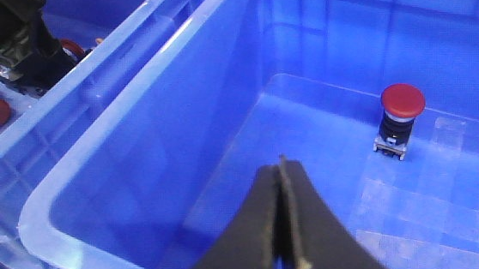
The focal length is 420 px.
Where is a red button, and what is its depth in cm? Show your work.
Pixel: (403, 100)
Endpoints: (382, 93), (424, 107)
Apparent size = sqrt((424 - 382)**2 + (107 - 93)**2) = 44 px
Physical size ~ 3.8 cm
Depth = focal length * physical size / apparent size = 420 * 3.8 / 44 = 36.3 cm
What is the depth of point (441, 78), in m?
0.433
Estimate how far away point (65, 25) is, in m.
0.616
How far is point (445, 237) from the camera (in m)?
0.372
